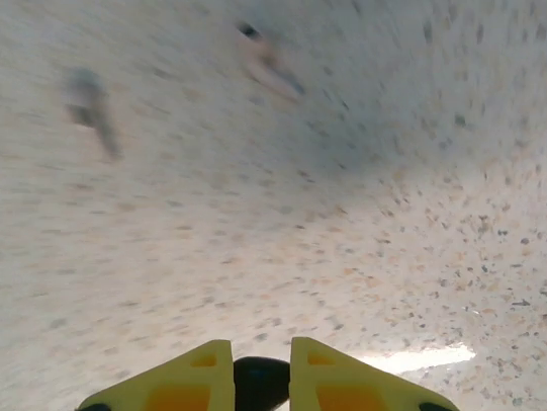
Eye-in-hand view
Looking through the camera, the point at (34,362) is about 18.6 cm away.
From where the picture was taken, the point at (347,256) is about 15.1 cm away.
The estimated depth of the point at (99,81) from the camera is 15.9 cm.
The point at (447,61) sits 13.6 cm from the camera.
The point at (186,167) appears at a camera distance of 15.8 cm.
